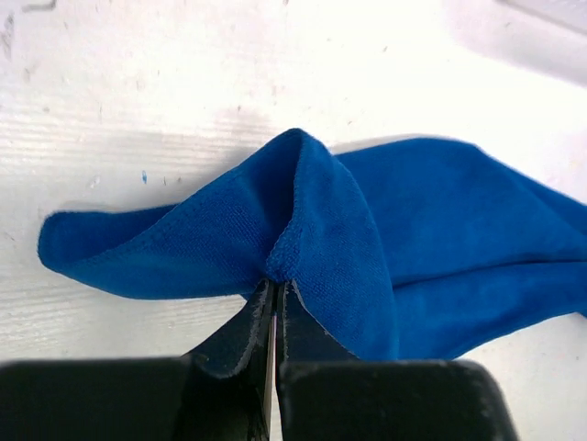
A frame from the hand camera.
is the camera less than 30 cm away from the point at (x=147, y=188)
yes
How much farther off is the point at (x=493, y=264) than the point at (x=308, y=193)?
about 13.4 cm
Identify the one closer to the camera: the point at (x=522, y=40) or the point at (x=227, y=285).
the point at (x=227, y=285)
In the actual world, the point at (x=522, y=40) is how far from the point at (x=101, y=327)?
about 37.8 cm
